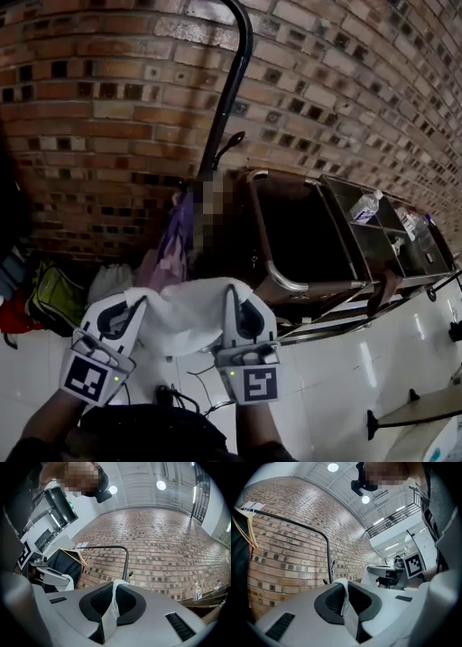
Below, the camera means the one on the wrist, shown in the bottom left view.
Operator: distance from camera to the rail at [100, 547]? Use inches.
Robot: The camera is 24.9 inches from the rail at [100, 547].
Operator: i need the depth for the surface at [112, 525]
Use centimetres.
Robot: Around 145.2 centimetres.
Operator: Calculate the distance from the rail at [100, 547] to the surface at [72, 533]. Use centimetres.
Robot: About 234.3 centimetres, straight-line.
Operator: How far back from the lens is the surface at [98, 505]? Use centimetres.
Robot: Looks like 306.2 centimetres.
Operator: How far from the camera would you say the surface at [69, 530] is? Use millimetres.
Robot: The camera is 1782 millimetres from the surface at [69, 530].
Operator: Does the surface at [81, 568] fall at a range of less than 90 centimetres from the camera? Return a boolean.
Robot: true
